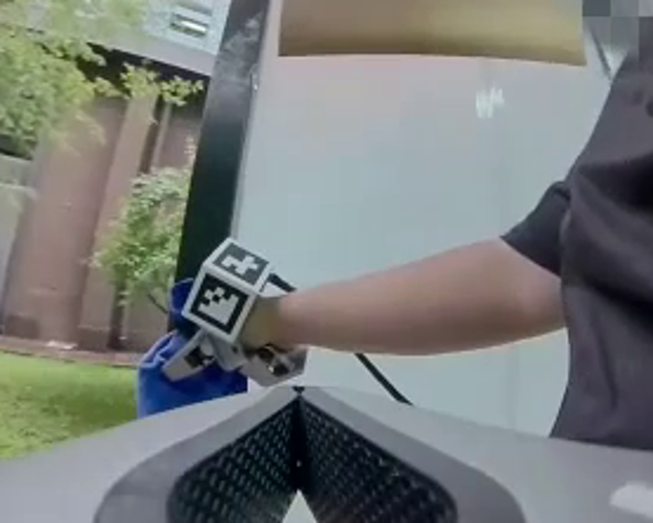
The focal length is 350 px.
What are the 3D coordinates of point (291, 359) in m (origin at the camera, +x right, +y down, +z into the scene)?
(-0.038, 0.110, 0.392)

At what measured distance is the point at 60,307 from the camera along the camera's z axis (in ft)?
16.71

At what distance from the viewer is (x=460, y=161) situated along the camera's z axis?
713 millimetres

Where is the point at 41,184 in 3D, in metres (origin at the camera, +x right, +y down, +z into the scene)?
(-5.000, -1.258, 5.028)

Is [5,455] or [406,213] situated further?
[5,455]

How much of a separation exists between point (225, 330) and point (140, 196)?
10.595 feet

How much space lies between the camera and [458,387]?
2.163 ft

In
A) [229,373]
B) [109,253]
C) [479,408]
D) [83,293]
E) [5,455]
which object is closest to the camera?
[229,373]

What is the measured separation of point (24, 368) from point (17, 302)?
7.347 ft

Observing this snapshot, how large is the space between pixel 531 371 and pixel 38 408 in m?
3.49

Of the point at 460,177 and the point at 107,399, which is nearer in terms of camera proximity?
the point at 460,177

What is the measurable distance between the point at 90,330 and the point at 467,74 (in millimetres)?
6506

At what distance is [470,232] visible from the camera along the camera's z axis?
2.258 ft

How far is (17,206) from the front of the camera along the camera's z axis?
4.82 m

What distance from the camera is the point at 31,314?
4847mm

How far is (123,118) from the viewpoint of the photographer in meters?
5.67

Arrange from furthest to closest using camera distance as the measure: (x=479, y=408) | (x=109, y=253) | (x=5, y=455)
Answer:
(x=109, y=253)
(x=5, y=455)
(x=479, y=408)

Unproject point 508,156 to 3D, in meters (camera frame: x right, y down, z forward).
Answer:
(0.361, -0.200, 0.651)

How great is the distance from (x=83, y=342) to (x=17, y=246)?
203.7 centimetres

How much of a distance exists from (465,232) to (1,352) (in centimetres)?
559.5

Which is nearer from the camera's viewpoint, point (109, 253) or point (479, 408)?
point (479, 408)

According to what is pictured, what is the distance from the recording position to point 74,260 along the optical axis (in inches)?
207.44

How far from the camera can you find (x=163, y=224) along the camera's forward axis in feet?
10.25
